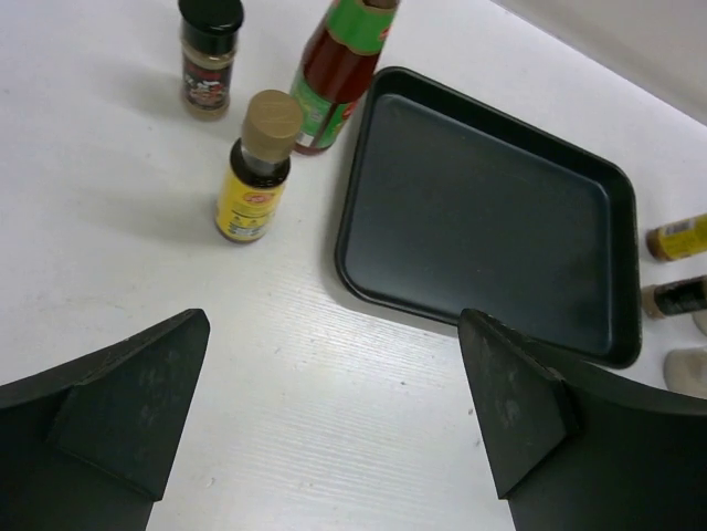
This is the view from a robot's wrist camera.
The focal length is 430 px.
**Question:** Closer to the TCP: the brown cap or the black tray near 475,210?
**Answer:** the brown cap

**Question:** Distance from the jaw tips to the black-capped jar along the approach axis? Answer in mm.
**Answer:** 208 millimetres

**Question:** How far does the hand have to reach forward to get level with the brown-capped bottle near 259,168? Answer in mm.
**Answer:** 114 millimetres

**Question:** Can you confirm the jaws are lined up with the black-capped jar to within 45 millimetres? Reply YES or NO.
**Answer:** NO

